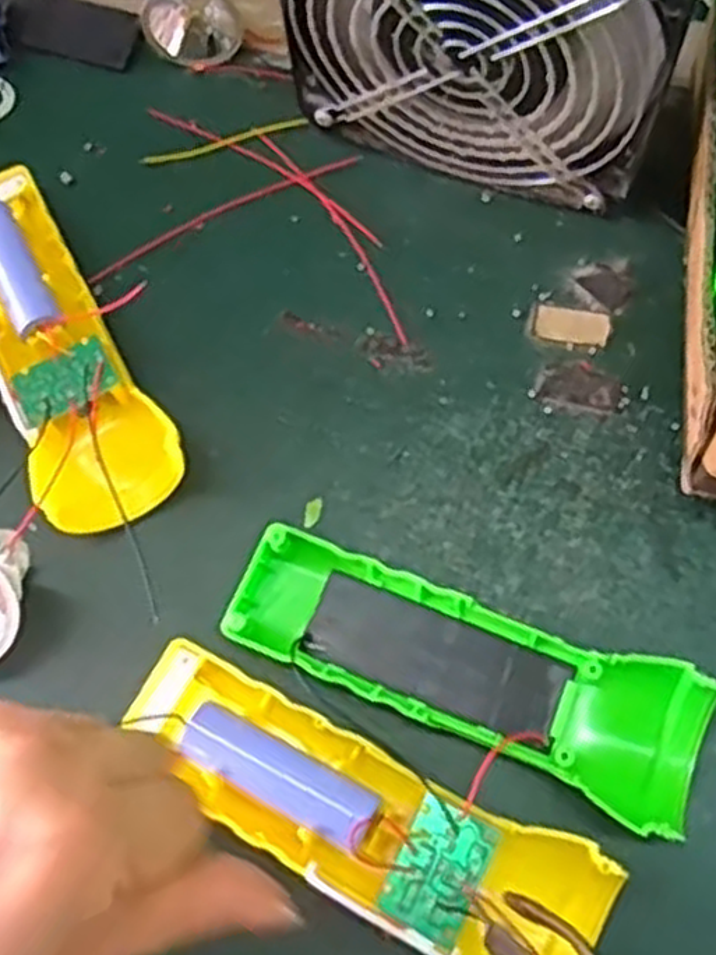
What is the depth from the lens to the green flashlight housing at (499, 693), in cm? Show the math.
Edge pixels: (250, 555), (695, 763)
Physical size parallel to the image plane: about 16.7 cm
Size in pixels = sqrt((695 - 250)^2 + (763 - 555)^2) = 491 px
Focal length: about 960 px
Distance from the camera = focal length * physical size / size in pixels = 960 * 16.7 / 491 = 32.7 cm
